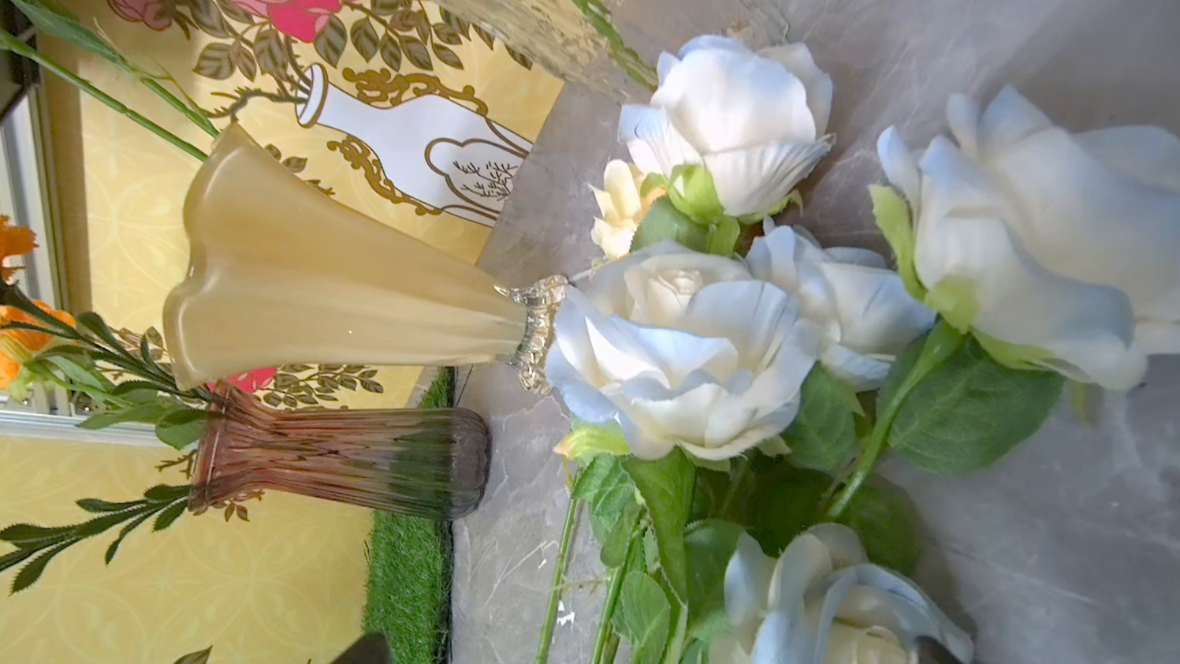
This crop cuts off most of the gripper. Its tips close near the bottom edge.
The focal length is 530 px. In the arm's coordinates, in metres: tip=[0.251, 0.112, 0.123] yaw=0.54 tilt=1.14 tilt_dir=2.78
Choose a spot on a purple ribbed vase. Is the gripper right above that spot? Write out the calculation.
Purple ribbed vase: pixel (340, 462)
Where the gripper would land: (889, 630)
Offset right in the picture ≈ -0.427 m
Offset up in the picture ≈ 0.082 m
Picture right, in the arm's axes = (cos(yaw), sin(yaw)) = (cos(0.54), sin(0.54)) = (0.858, 0.514)
Picture up, in the arm's axes = (-sin(yaw), cos(yaw)) = (-0.514, 0.858)
Move = offset right × picture right + offset up × picture up = -0.427 × (0.858, 0.514) + 0.082 × (-0.514, 0.858) = (-0.409, -0.149) m
Target = tip + move = (0.251, 0.112) + (-0.409, -0.149) = (-0.158, -0.037) m
Length of the move = √((-0.409)² + (-0.149)²) = 0.435 m
Lined up (within 0.02 m)? 0.435 ≥ 0.02, so no
